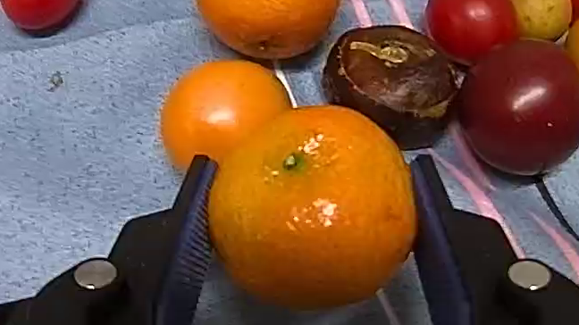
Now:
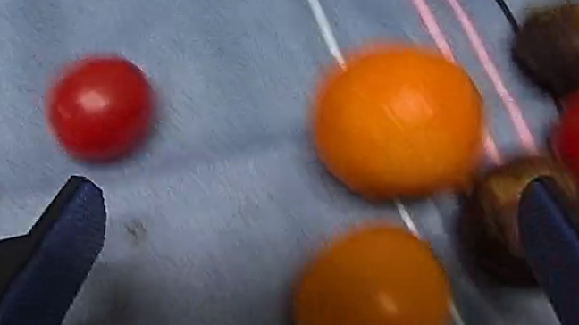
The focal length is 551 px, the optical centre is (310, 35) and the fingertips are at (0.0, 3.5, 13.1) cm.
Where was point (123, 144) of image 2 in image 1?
[55, 18]
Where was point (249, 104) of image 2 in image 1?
out of view
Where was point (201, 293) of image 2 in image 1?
[98, 124]
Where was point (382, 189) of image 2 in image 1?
[247, 37]
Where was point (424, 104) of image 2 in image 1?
out of view
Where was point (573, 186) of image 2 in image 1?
[429, 51]
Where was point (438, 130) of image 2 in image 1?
out of view
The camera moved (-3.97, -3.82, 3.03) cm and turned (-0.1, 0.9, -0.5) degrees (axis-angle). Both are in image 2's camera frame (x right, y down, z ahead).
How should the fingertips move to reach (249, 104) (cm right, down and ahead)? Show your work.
In image 1: out of view, so can't triangulate
Depth by eye ≈ 16.4 cm
Right of the camera = (x − centre x) × depth ÷ focal length = (249 − 310) × 16.4 ÷ 551 = -1.8 cm
Down from the camera = (y − centre y) × depth ÷ focal length = (104 − 35) × 16.4 ÷ 551 = 2.1 cm
Offset = (right, down, depth) − fingertips = (-1.8, 2.1, 16.4) − (0.0, 3.5, 13.1) = (-1.8, -1.4, 3.3) cm
Between the fingers? no
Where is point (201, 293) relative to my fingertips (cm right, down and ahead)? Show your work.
In image 1: (98, 124)
Lens distortion: too large to triangulate
Depth by eye ≈ 12.7 cm
Right of the camera ≈ -2.8 cm
Down from the camera ≈ 6.5 cm
Offset = (right, down, depth) − fingertips = (-2.8, 6.5, 12.7) − (0.0, 3.5, 13.1) = (-2.8, 3.0, -0.4) cm
Between the fingers? no
